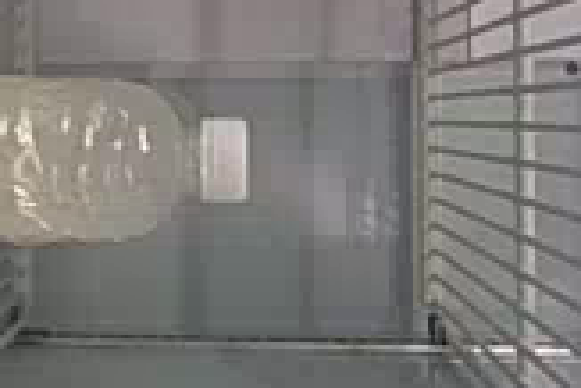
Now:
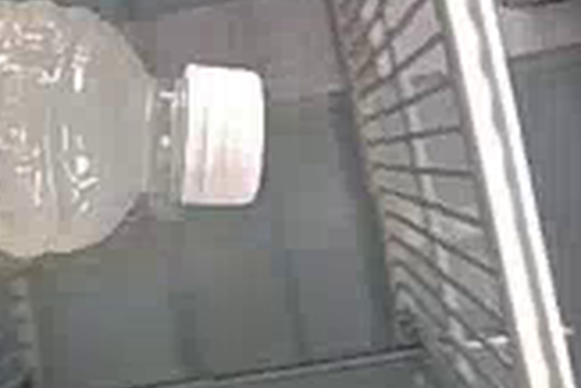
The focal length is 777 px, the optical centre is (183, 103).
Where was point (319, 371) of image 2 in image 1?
[332, 350]
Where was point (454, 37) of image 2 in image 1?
out of view
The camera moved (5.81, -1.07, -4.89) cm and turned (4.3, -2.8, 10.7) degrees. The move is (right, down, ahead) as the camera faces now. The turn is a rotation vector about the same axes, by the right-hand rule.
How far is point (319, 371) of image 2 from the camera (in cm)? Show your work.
Same point in image 1: (332, 350)
Lens distortion: small
Corrected for the turn = (332, 350) rotated by (-4.3, 2.8, -10.7) degrees = (427, 382)
Shift in x = 427 - 319 = 108 px
Pixels from centre = 427 - 183 = 244 px
Depth = (focal length × move right - pixels from centre × move ahead) / shift = (777 × 5.81 - 244 × (-4.89)) / 108 = (4514.37 - (-1193.16)) / 108 = 5707.53 / 108 = 52.8 cm
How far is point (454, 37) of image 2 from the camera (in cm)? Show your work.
Same point in image 1: out of view, so can't triangulate
Depth by eye ≈ 23.7 cm
